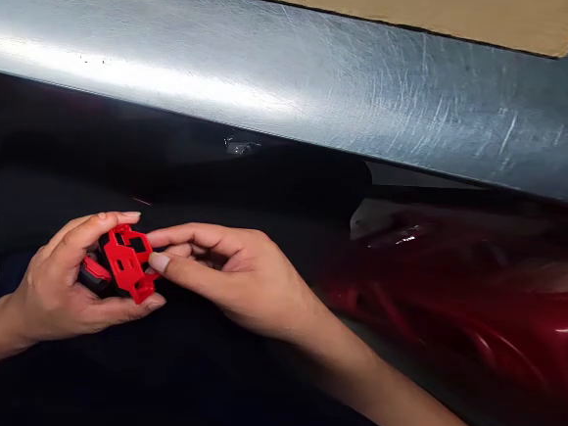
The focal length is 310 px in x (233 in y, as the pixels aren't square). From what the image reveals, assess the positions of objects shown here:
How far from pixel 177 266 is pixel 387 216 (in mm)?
1233

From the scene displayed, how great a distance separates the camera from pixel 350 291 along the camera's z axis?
115.7 centimetres

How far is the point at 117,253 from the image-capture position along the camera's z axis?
19.4 cm

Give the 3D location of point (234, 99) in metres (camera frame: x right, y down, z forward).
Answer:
(-0.025, -0.107, 0.234)

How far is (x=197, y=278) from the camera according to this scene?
208 mm

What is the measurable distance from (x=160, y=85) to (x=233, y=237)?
0.503 feet

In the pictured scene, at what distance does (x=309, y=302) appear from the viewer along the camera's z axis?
245mm

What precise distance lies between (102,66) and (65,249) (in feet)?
0.581

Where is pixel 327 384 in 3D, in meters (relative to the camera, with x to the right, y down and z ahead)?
(0.019, 0.149, 0.286)

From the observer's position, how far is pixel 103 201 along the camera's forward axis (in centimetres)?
63.4

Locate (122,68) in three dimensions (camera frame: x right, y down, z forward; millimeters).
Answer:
(-97, -136, 190)

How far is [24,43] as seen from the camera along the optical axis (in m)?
0.152

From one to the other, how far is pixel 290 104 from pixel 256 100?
0.024m

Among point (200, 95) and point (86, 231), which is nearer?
point (86, 231)

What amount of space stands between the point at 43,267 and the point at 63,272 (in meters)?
0.018

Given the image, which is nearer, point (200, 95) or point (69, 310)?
point (69, 310)

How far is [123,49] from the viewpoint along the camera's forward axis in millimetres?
187

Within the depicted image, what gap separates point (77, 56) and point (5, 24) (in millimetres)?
67

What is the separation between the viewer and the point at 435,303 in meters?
1.155

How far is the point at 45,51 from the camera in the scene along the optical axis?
16.0 cm
